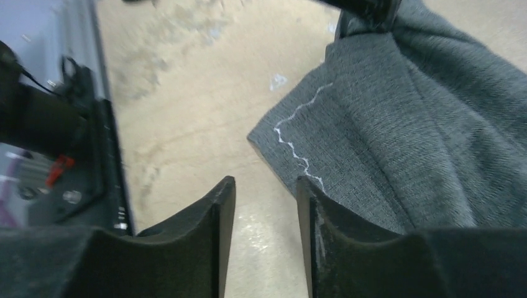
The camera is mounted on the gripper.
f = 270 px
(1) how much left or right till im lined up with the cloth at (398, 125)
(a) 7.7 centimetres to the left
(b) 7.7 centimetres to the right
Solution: b
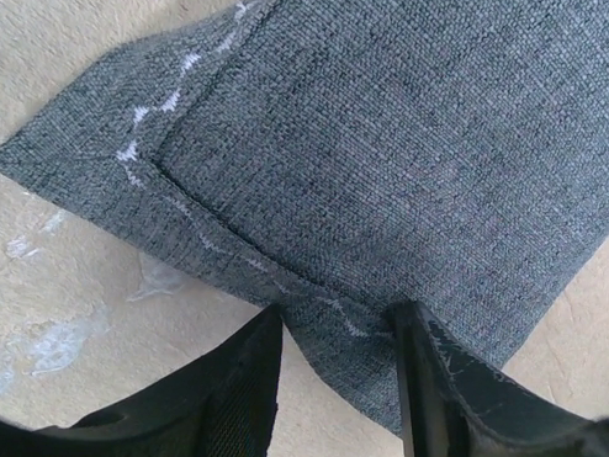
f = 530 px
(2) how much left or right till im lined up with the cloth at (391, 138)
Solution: 1.2 centimetres to the right.
